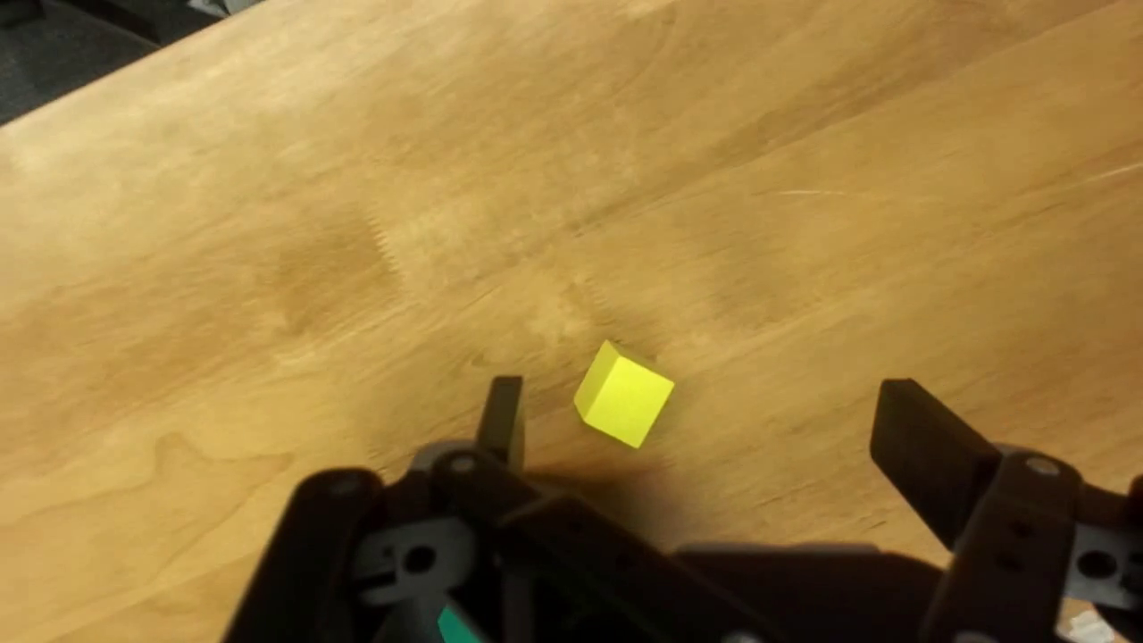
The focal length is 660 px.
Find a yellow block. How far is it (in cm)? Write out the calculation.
Location: (628, 401)
Opposite edges: (585, 375), (656, 417)
Span in the image = √((656 − 585)² + (417 − 375)²) = 82 px
Physical span ≈ 3.8 cm
Distance from the camera = focal length × physical span / span in the image = 660 × 3.8 / 82 = 30.6 cm
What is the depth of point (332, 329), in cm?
31.1
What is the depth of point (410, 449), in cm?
31.9
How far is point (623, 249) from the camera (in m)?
0.304
